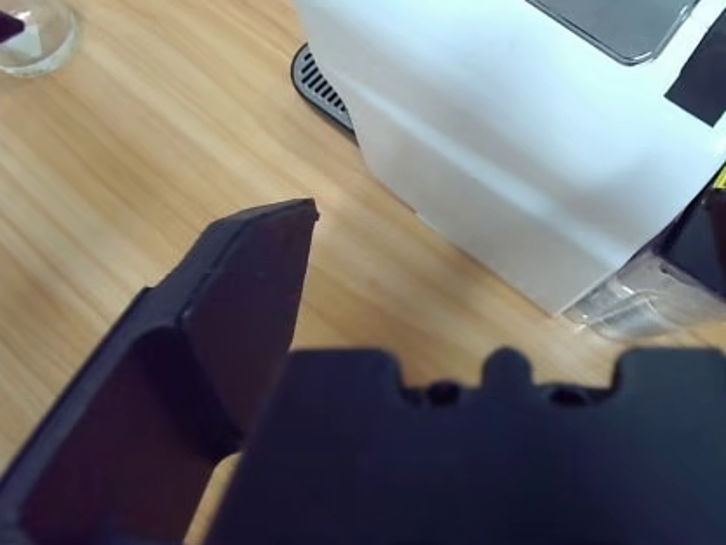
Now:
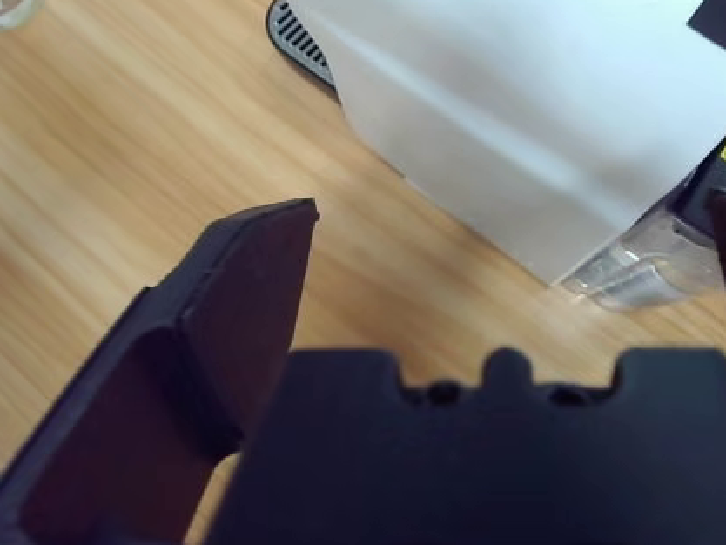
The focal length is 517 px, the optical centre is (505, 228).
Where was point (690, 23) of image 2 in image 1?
[666, 95]
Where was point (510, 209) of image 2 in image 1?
[514, 246]
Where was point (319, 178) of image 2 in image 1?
[336, 213]
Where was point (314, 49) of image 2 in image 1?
[334, 96]
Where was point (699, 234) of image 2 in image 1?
[683, 274]
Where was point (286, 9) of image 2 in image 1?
[309, 59]
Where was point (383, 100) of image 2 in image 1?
[399, 146]
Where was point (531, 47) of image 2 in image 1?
[531, 111]
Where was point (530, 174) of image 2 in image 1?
[531, 217]
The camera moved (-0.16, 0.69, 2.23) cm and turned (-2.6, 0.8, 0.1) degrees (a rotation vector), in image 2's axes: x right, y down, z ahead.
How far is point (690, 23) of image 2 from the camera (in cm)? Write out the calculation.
In image 1: (666, 95)
Lens distortion: small
With the camera's turn undone = (666, 95) rotated by (2.6, -0.8, -0.1) degrees = (660, 70)
Parallax in y = 70 - 23 = 47 px
Pixels from centre = 70 - 228 = -158 px
Depth = (focal length * move down - pixels from centre * move ahead) / parallax = (517 * 0.69 - (-158) * 2.23) / 47 = (356.73 - (-352.34)) / 47 = 709.07 / 47 = 15.1 cm
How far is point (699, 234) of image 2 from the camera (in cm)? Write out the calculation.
In image 1: (683, 274)
Lens distortion: small
With the camera's turn undone = (683, 274) rotated by (2.6, -0.8, -0.1) degrees = (675, 250)
Parallax in x = 675 - 699 = -24 px
Pixels from centre = 675 - 505 = 170 px
Depth = (focal length * move right - pixels from centre * move ahead) / parallax = (517 * (-0.16) - 170 * 2.23) / (-24) = (-82.72 - 379.1) / (-24) = -461.82 / (-24) = 19.2 cm
